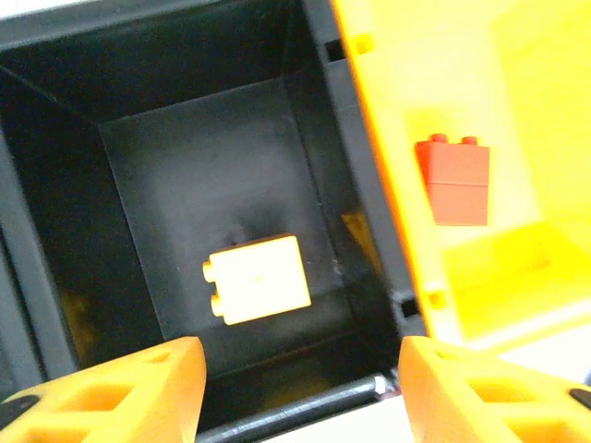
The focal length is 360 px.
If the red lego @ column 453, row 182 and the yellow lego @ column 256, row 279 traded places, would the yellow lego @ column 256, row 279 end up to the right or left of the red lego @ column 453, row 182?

right

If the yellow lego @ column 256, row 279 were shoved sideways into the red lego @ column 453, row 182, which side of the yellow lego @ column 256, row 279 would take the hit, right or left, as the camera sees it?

right

